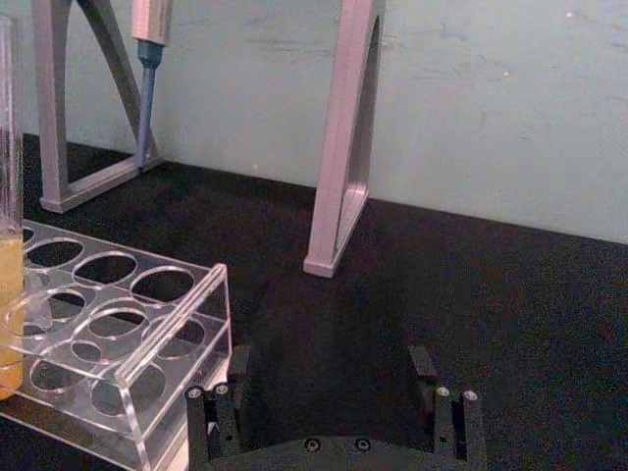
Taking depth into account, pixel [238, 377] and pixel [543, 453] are 0.17 metres apart.
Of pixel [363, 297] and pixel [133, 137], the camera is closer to pixel [363, 297].
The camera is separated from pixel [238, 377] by 0.14 metres.
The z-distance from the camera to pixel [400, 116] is 0.42 metres.
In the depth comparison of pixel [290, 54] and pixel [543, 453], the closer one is pixel [543, 453].
